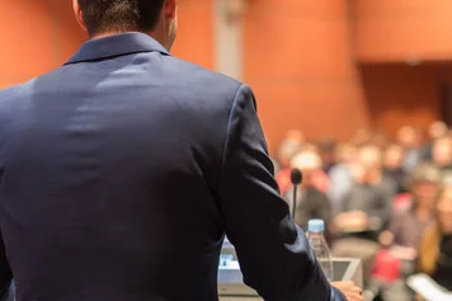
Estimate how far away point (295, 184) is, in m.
1.91
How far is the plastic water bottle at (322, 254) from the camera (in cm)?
204.9
